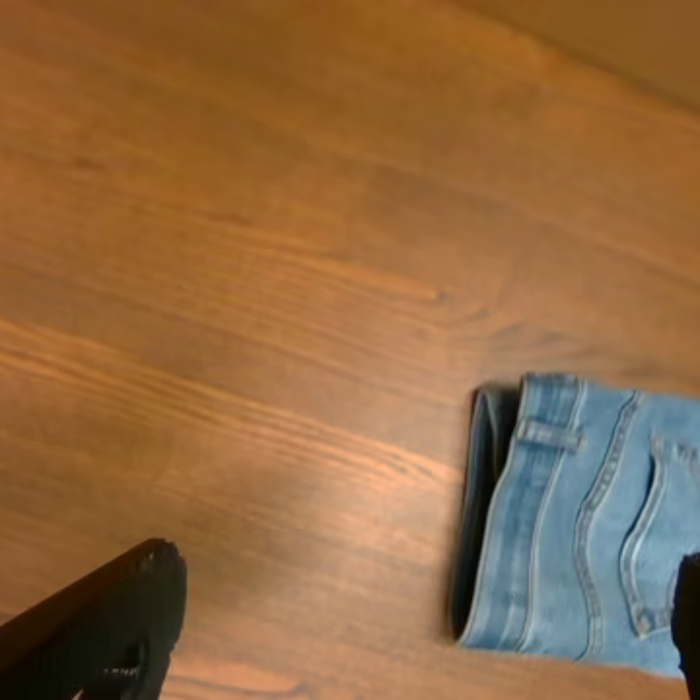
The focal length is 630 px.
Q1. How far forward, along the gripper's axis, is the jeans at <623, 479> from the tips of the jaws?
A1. Something like 30.3 centimetres.

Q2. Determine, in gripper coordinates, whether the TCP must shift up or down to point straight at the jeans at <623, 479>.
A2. Go down.

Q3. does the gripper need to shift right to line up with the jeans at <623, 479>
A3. Yes.

